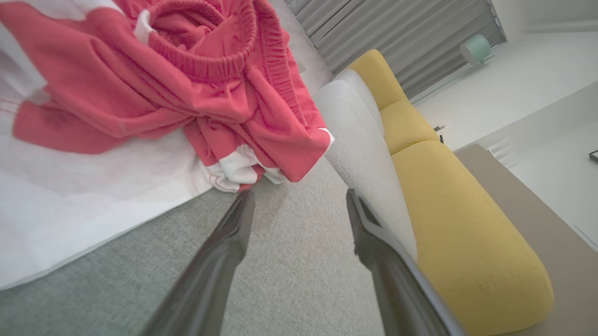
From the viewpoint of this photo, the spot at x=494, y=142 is 166 cm away.
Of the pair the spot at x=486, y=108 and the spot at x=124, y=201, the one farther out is the spot at x=486, y=108.
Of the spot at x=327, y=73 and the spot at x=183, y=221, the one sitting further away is the spot at x=327, y=73.
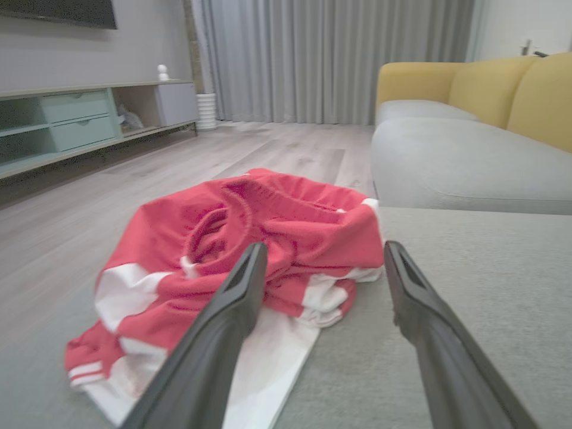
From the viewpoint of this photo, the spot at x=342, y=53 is 328 cm away.
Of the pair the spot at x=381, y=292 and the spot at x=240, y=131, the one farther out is the spot at x=240, y=131.
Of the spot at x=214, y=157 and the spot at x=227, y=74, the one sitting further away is the spot at x=227, y=74.
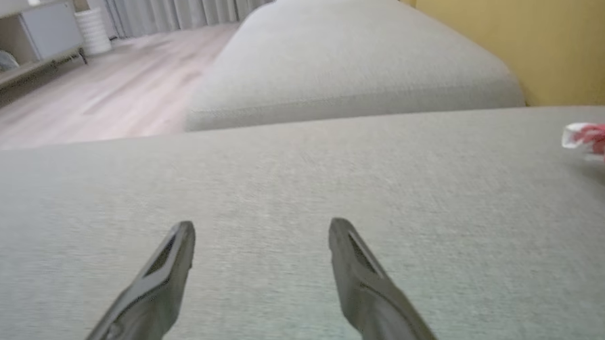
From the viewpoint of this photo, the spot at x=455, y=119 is 34 cm away.
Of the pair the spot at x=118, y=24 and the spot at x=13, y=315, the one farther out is the spot at x=118, y=24.
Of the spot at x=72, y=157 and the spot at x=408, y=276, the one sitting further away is the spot at x=72, y=157.
